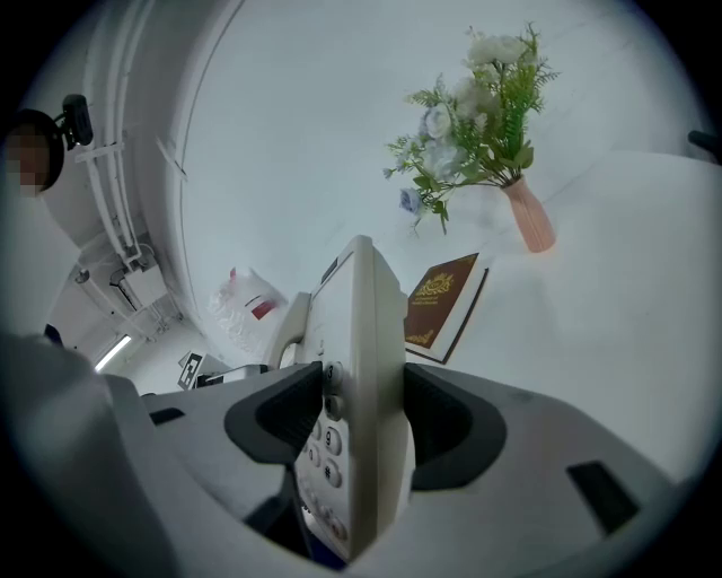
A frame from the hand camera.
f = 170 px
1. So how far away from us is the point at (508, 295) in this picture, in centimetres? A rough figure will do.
Around 23 centimetres
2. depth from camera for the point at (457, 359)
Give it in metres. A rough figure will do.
Around 0.22 metres
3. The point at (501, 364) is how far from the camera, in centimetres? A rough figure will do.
Around 17 centimetres
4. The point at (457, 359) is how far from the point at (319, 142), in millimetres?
Around 597 millimetres
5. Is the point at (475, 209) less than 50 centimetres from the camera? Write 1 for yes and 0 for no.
1
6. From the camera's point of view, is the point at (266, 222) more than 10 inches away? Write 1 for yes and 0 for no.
1
